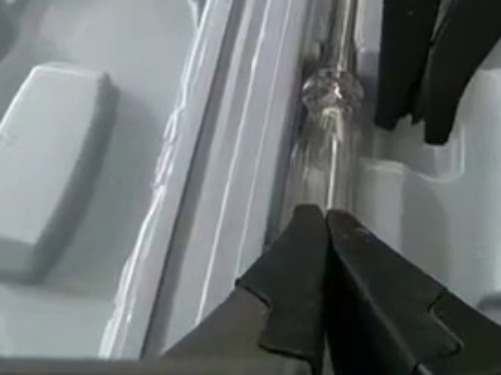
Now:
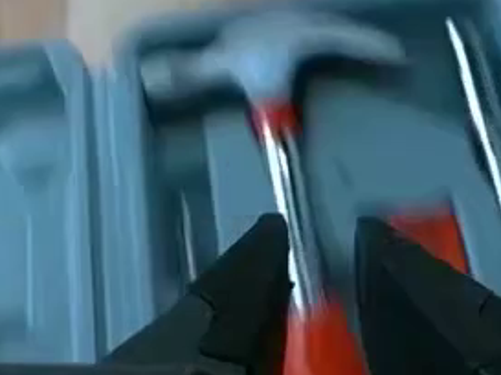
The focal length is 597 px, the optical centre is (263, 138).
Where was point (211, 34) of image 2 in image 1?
out of view
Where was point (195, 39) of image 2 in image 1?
out of view
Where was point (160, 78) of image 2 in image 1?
out of view
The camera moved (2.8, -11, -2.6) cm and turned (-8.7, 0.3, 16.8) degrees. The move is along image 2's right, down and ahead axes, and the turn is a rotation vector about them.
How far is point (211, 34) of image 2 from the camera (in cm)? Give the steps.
Match in image 1: out of view, so can't triangulate
Depth ≈ 17.7 cm
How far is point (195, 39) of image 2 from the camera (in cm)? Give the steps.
Match in image 1: out of view, so can't triangulate
Depth ≈ 17.8 cm
